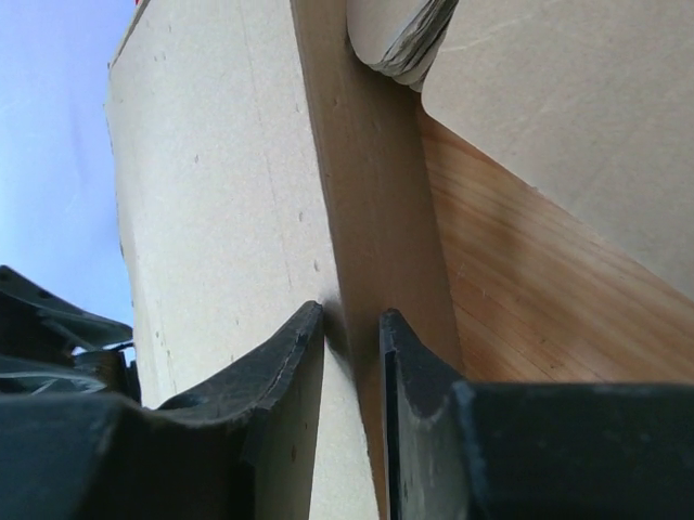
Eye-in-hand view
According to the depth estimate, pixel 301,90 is one hundred fifty-one millimetres from the camera.
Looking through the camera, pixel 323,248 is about one hundred forty-seven millimetres away.
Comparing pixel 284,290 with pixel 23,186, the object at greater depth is pixel 23,186.
